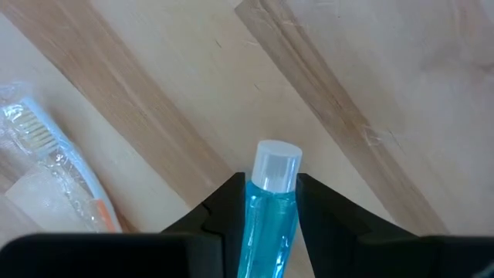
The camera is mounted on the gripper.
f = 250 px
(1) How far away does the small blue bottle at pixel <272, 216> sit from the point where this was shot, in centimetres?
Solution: 13.2 centimetres
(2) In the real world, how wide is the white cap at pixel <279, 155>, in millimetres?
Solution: 22 millimetres
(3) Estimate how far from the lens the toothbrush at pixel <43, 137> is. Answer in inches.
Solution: 5.7 inches
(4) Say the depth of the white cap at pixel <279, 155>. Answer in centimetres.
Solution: 12.4 centimetres
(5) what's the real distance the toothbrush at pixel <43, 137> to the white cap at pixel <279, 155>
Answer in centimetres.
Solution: 13.6 centimetres
